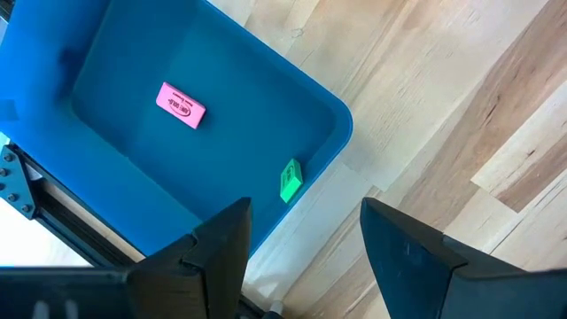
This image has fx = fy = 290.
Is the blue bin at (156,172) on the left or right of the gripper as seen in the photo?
left
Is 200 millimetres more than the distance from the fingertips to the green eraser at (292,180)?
yep
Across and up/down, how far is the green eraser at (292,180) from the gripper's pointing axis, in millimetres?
5 millimetres left and 30 millimetres down
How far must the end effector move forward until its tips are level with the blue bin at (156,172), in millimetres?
172 millimetres
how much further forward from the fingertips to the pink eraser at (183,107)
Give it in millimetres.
161 millimetres
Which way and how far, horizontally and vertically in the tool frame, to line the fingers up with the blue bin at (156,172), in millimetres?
141 millimetres left and 53 millimetres down
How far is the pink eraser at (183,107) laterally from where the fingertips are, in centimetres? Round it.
10 centimetres left
